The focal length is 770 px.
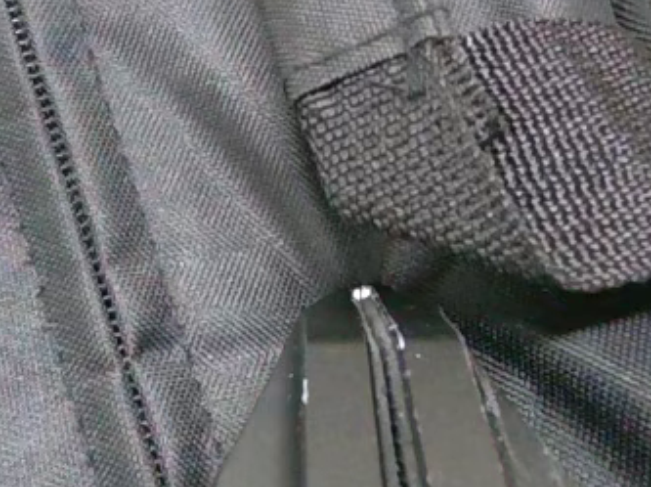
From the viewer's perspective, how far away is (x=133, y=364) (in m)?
0.089

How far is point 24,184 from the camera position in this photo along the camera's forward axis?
0.099 m

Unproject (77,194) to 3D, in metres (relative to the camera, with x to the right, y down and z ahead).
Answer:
(-0.031, -0.006, 0.097)

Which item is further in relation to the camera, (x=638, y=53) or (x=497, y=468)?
(x=638, y=53)

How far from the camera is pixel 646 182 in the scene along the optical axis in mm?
86

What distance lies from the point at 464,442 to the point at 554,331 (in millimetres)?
30

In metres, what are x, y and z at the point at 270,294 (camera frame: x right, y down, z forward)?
(-0.007, 0.006, 0.097)

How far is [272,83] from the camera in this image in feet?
0.342

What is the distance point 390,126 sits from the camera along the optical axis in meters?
0.088

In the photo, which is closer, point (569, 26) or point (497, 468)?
point (497, 468)

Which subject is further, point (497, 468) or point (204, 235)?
point (204, 235)

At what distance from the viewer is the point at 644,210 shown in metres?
0.084

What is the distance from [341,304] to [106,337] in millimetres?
29

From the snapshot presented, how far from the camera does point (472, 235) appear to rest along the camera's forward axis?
3.20 inches

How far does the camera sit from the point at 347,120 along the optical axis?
0.293ft

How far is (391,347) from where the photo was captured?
0.076 metres

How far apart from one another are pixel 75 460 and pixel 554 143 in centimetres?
6.4

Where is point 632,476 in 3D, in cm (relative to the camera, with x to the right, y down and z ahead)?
(3.4, 2.6, 8.7)
